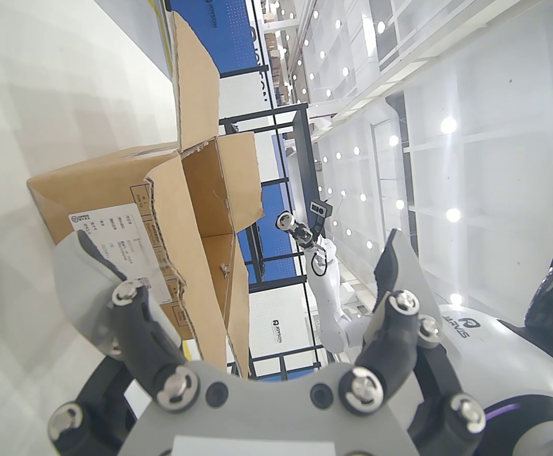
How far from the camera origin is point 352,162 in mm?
6428

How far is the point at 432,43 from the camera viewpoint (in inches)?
141.05

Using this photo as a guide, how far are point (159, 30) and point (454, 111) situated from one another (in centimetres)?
451.1

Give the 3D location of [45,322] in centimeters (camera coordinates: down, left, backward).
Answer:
(9.3, 22.6, -22.5)

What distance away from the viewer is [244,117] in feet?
3.39

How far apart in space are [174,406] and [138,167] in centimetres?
23.1

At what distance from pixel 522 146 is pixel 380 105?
9.050 ft

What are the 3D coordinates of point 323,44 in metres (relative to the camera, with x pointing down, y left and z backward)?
(-4.527, -1.163, -5.848)

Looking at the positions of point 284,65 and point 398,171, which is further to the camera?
point 284,65

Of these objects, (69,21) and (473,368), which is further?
(473,368)

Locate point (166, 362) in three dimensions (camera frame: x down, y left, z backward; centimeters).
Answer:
(3.9, 3.2, -7.1)

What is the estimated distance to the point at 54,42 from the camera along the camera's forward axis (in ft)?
0.91

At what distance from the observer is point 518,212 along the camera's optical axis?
3.56 meters

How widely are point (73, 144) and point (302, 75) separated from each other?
7433mm

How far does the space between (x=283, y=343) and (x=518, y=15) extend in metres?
5.53

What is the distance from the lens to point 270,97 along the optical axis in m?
3.04

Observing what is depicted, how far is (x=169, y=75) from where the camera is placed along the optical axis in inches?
104.92

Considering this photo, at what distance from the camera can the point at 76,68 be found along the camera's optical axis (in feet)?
1.05

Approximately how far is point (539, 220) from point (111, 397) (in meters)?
5.02

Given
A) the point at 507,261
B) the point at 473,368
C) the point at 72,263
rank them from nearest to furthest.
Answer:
the point at 72,263, the point at 473,368, the point at 507,261

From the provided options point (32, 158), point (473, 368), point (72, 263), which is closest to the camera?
point (72, 263)

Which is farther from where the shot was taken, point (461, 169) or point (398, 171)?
point (398, 171)

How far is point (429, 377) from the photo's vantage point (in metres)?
0.08
